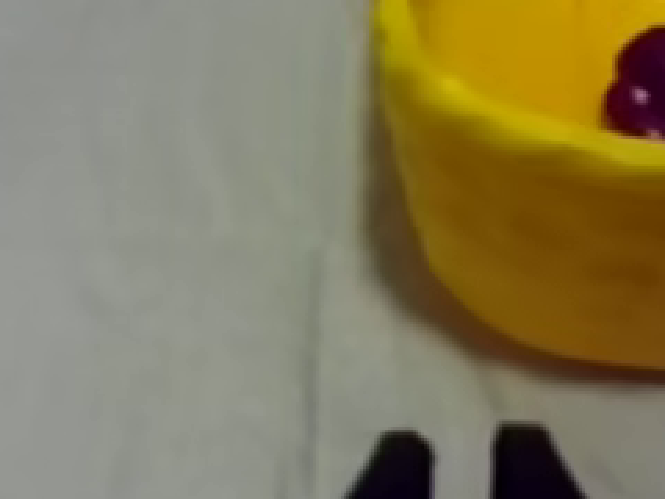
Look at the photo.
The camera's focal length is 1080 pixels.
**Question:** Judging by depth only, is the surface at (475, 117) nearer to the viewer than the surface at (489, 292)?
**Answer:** yes

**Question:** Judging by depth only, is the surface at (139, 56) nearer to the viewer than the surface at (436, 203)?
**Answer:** no

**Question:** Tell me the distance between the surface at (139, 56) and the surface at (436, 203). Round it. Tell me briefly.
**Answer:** They're about 0.16 m apart.

